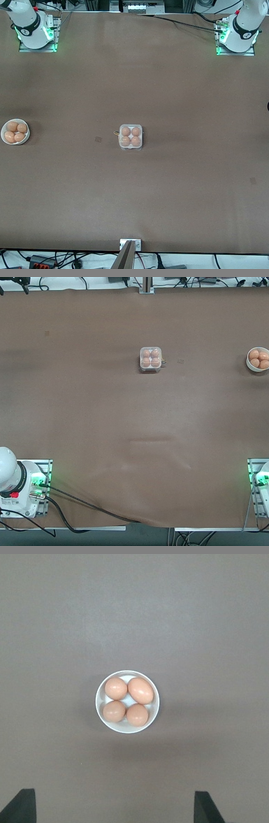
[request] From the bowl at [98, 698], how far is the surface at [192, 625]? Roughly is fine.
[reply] The estimated distance from the surface at [192, 625] to the bowl at [98, 698] is 23 centimetres.
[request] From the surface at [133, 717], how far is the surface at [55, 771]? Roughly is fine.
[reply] The estimated distance from the surface at [55, 771] to the surface at [133, 717] is 22 centimetres.
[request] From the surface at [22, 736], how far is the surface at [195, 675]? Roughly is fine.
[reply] The estimated distance from the surface at [195, 675] to the surface at [22, 736] is 38 centimetres.
